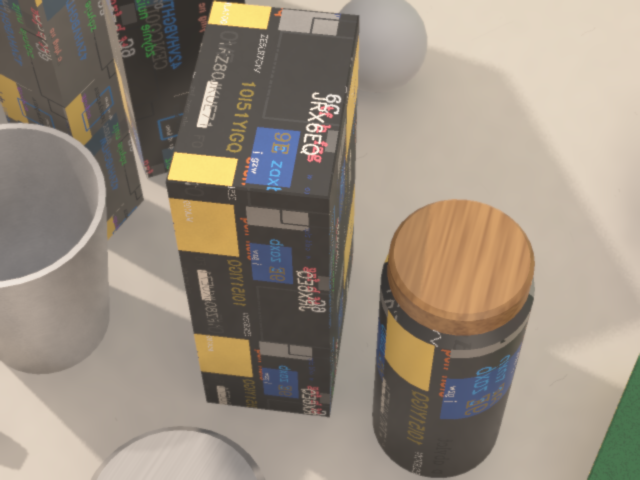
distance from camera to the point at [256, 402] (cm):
59.1
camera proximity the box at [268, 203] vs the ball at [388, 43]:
box
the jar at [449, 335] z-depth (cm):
46.8
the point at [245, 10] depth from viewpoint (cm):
49.8
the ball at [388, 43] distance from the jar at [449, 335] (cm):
24.7
